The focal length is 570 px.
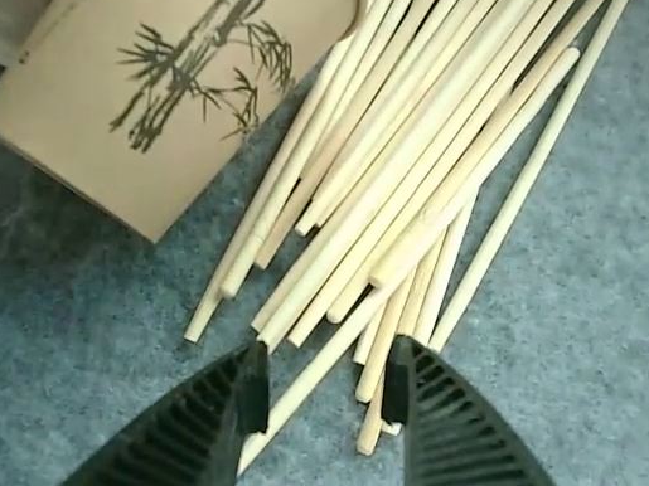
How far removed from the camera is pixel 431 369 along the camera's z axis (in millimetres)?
116

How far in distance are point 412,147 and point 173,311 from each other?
9.7 cm

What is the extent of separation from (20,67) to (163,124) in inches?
1.34

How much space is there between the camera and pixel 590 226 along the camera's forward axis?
21.5 centimetres

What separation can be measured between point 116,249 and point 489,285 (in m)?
0.125

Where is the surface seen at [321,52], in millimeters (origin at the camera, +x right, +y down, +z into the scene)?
(-1, -55, 163)

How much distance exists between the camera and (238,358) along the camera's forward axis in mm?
118

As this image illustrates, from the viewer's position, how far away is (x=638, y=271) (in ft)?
0.704

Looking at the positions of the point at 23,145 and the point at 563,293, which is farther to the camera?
the point at 563,293

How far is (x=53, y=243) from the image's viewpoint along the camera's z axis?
0.171 m

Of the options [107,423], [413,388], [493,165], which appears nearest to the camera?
[413,388]

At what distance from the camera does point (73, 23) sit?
0.126 m

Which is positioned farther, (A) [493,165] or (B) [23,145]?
(A) [493,165]

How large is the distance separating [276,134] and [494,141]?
7.9 centimetres

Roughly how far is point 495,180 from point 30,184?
0.520ft

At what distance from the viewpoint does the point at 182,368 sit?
17.0 cm

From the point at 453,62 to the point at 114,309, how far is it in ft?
0.484

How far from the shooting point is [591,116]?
22.7 centimetres

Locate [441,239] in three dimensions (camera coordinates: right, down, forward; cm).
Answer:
(4.0, -0.1, 19.6)

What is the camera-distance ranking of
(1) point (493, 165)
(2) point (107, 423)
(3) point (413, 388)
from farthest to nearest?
(1) point (493, 165) → (2) point (107, 423) → (3) point (413, 388)

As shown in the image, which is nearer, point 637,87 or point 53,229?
point 53,229

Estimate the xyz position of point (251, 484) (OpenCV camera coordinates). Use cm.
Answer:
(-2.1, 7.1, 16.6)

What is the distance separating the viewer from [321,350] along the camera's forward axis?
0.174m
